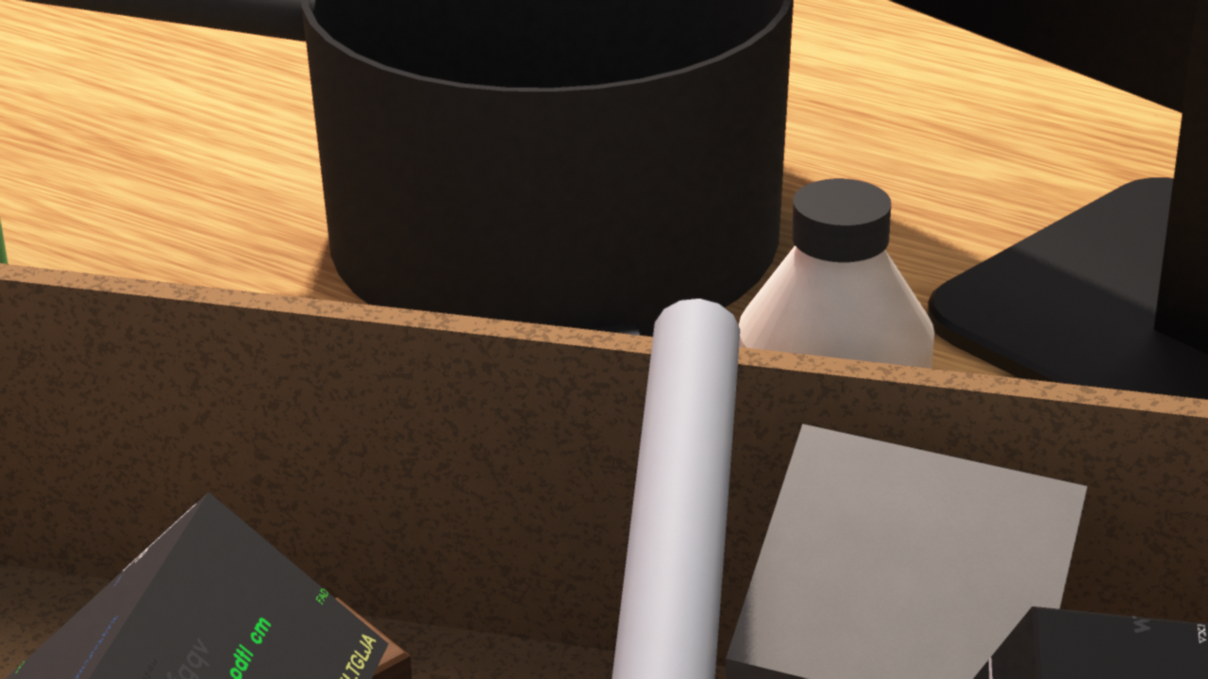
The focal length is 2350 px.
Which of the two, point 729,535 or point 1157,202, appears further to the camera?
point 1157,202

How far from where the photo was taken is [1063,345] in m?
0.91

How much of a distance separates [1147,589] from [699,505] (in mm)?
182

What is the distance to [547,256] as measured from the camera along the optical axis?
2.982ft

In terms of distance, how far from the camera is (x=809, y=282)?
0.72 m

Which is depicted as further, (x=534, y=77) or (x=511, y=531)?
(x=534, y=77)

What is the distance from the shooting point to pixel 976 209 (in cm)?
102.6

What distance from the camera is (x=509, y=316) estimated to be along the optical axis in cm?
92.6

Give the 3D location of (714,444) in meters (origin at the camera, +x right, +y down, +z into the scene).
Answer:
(0.029, 0.028, 0.618)

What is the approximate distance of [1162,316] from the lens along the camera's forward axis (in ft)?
3.00

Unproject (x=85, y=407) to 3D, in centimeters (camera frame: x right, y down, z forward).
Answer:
(-16.9, 2.2, 76.8)

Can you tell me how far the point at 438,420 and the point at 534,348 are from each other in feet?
0.15

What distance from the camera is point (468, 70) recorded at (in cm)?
106.9

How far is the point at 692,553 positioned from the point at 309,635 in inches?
3.79

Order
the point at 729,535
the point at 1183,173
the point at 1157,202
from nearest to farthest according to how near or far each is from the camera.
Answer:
the point at 729,535, the point at 1183,173, the point at 1157,202

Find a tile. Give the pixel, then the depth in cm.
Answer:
[899,563], 64.0 cm

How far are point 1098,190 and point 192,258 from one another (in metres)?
0.40

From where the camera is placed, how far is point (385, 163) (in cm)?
91.2
